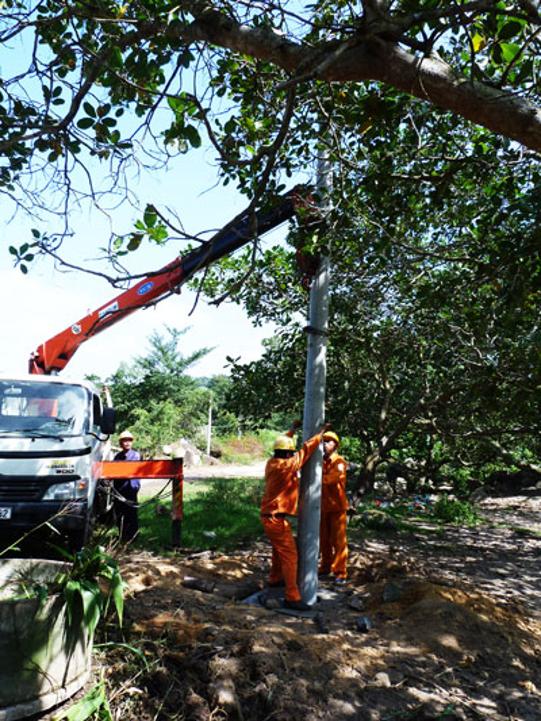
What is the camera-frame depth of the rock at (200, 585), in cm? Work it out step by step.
Opposite edges: (181, 580), (214, 588)
True span across the view ≈ 35.7 cm
Span in the image = √((214 - 181)² + (588 - 580)²) = 34 px
Focal length ≈ 540 px
Distance from the camera = focal length × true span / span in the image = 540 × 35.7 / 34 = 567.0 cm
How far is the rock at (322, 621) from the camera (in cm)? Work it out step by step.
Opposite edges: (315, 611), (326, 634)
True span across the view ≈ 23.2 cm
Span in the image = √((326 - 315)² + (634 - 611)²) = 25 px
Distance from the camera = focal length × true span / span in the image = 540 × 23.2 / 25 = 501.1 cm
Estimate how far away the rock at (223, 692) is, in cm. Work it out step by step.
Opposite edges: (209, 693), (236, 693)
True span across the view ≈ 17.5 cm
Span in the image = 236 - 209 = 27 px
Distance from the camera = focal length × true span / span in the image = 540 × 17.5 / 27 = 350.0 cm
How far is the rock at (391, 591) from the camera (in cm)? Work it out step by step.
Opposite edges: (391, 581), (391, 602)
True span across the view ≈ 23.0 cm
Span in the image = 602 - 581 = 21 px
Distance from the camera = focal length × true span / span in the image = 540 × 23.0 / 21 = 591.4 cm
